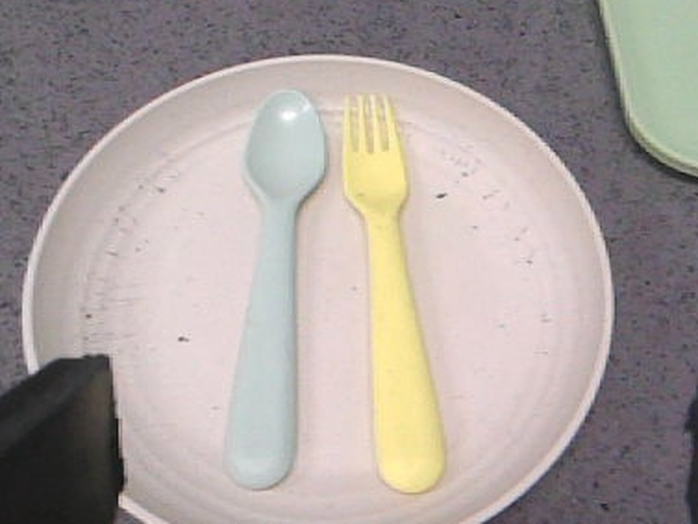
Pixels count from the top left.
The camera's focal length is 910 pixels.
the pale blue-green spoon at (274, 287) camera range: 331 millimeters
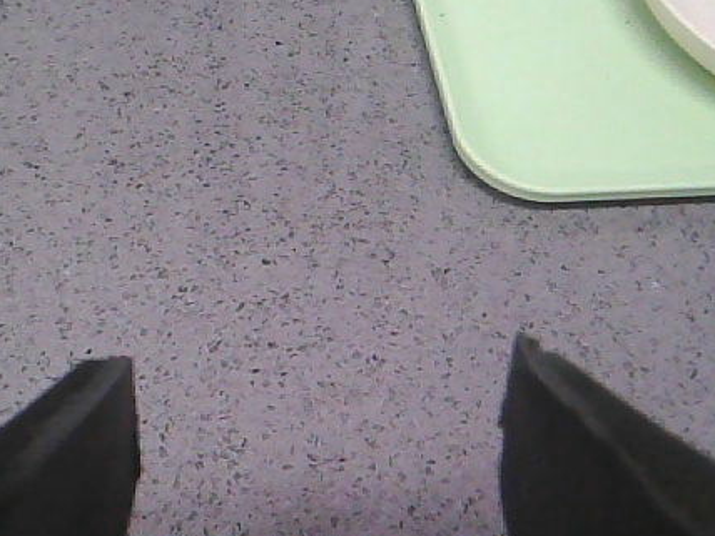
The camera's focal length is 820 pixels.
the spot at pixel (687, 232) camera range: 330 millimeters
